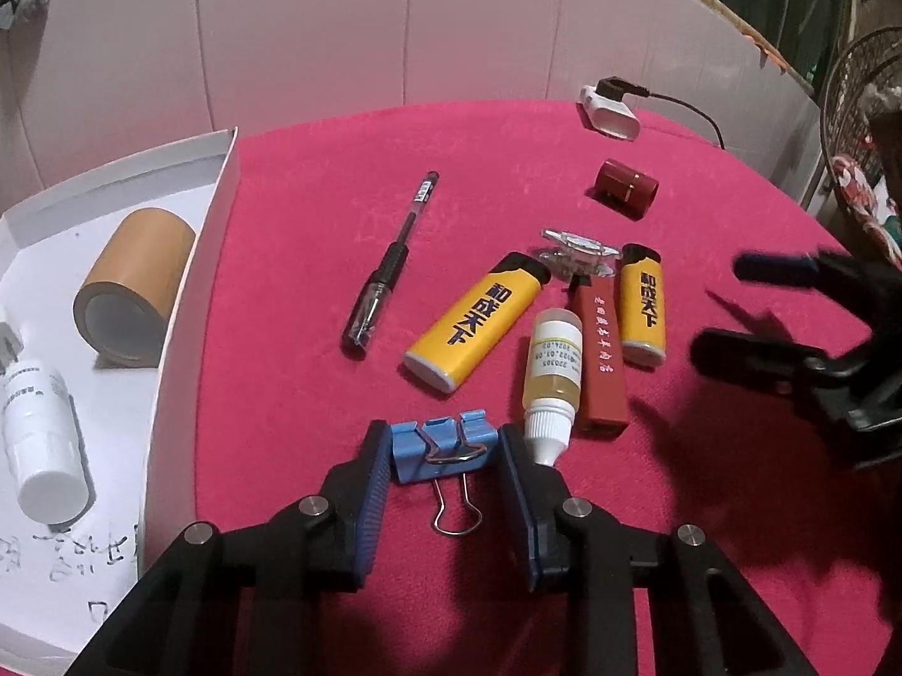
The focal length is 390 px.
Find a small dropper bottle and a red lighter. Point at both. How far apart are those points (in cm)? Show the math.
Small dropper bottle: at (552, 375), depth: about 12.8 cm
Red lighter: at (600, 356), depth: about 14.1 cm
Offset across the image: about 2.5 cm
Depth offset = 14.1 - 12.8 = 1.3 cm
Straight-line distance = sqrt(offset across the image^2 + depth offset^2) = sqrt(2.5^2 + 1.3^2) = 2.8 cm
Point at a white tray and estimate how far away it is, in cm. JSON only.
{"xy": [189, 321], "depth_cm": 12.4}
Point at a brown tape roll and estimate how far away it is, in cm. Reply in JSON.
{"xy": [132, 286], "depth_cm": 10.3}
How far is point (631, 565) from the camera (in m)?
0.062
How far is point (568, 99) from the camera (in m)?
0.425
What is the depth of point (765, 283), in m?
0.162
